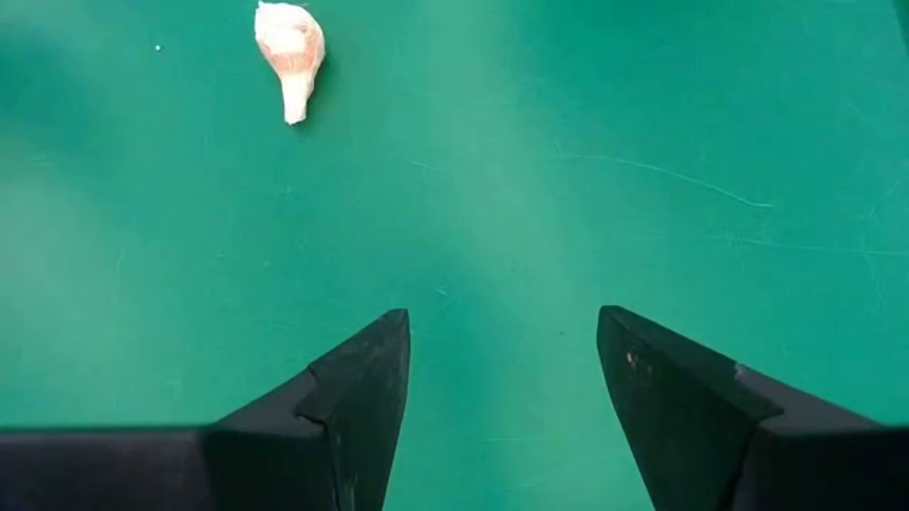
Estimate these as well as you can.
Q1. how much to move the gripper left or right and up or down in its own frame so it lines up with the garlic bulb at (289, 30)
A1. 4.2in left / 3.3in up.

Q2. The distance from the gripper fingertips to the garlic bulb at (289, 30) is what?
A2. ~9.5in.

